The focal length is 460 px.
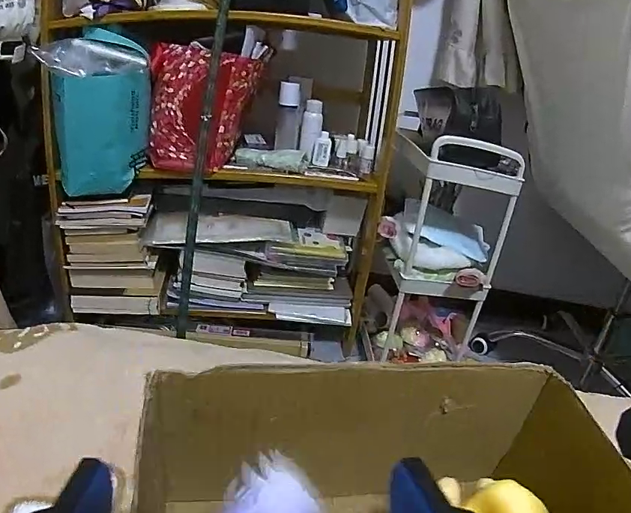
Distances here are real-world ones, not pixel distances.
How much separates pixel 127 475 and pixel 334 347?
0.885 metres

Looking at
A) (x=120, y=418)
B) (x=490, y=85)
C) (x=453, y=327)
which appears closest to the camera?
(x=120, y=418)

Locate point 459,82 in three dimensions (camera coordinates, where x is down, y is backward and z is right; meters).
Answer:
(-0.431, -1.038, 0.356)

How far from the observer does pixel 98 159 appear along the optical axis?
2.648 feet

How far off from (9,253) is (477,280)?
1028 millimetres

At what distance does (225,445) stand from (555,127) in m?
0.930

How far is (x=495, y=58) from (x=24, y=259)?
1.209 meters

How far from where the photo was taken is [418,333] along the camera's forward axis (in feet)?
3.493

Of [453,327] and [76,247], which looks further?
[453,327]

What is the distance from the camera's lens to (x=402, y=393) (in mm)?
244

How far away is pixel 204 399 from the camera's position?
8.48 inches

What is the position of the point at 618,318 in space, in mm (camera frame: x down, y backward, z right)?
(116, -1015, 800)

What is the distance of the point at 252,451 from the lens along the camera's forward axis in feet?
0.783

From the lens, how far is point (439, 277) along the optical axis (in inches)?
35.27

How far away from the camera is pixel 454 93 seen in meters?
0.787

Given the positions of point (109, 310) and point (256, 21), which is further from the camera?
point (109, 310)

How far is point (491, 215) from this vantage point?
4.111 ft
